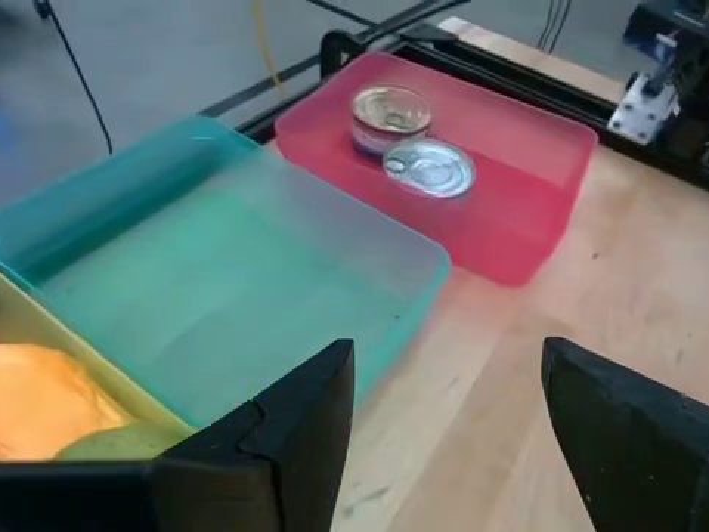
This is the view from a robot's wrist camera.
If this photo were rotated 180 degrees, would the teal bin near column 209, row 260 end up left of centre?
no
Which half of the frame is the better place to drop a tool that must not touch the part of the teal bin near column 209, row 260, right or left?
right
